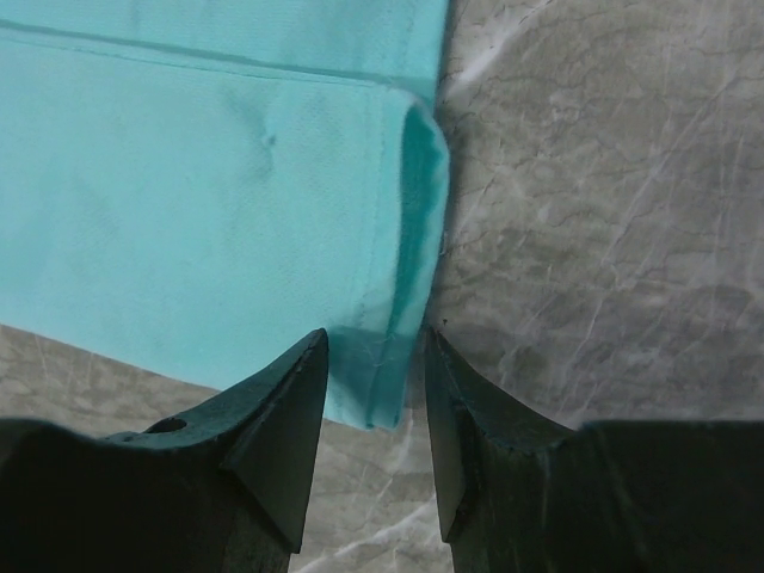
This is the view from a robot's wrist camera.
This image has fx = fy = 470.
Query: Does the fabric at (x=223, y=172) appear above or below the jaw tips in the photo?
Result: above
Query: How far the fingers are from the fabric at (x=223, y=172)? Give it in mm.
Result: approximately 75 millimetres
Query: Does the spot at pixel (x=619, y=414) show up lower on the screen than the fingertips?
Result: yes
